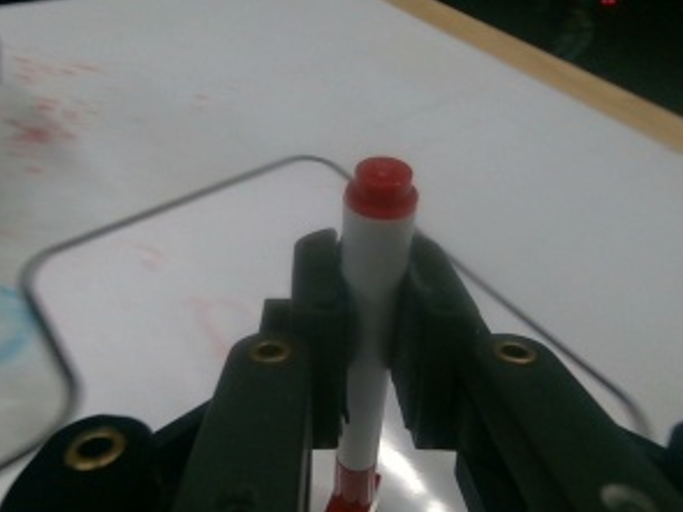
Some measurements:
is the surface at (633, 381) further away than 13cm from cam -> Yes
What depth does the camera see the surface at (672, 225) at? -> 27.8cm
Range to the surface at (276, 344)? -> 7.3cm
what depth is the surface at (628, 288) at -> 24.0cm
